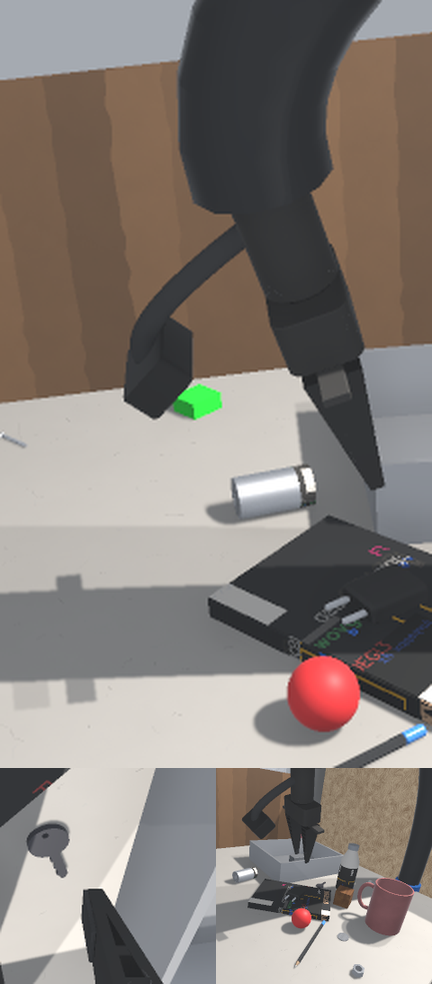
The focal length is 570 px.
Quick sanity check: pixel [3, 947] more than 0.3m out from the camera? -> yes
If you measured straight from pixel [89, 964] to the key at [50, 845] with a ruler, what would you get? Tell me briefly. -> Roughly 0.155m.
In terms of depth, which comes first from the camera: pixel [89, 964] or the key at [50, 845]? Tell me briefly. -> The key at [50, 845], it seems.
